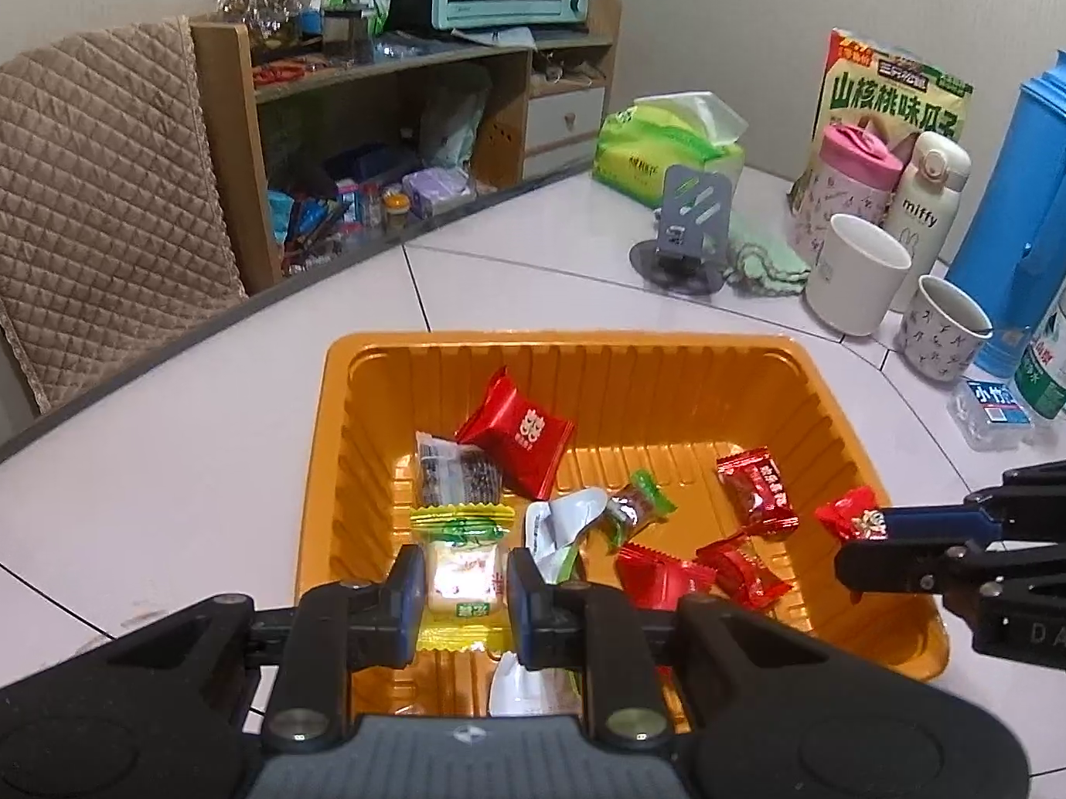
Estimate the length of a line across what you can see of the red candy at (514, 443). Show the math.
Real span ≈ 3.6 cm
Edges: (498, 464), (543, 409)
Apparent span = √((543 - 498)² + (464 - 409)²) = 71 px
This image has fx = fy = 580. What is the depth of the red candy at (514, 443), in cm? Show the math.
Depth = focal length · real span / apparent span = 580 · 3.6 / 71 = 29.4 cm
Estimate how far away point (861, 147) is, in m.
0.418
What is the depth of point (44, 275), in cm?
70.4
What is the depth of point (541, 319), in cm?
41.9
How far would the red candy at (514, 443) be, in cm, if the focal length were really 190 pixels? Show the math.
Depth = focal length · real span / apparent span = 190 · 3.6 / 71 = 9.6 cm
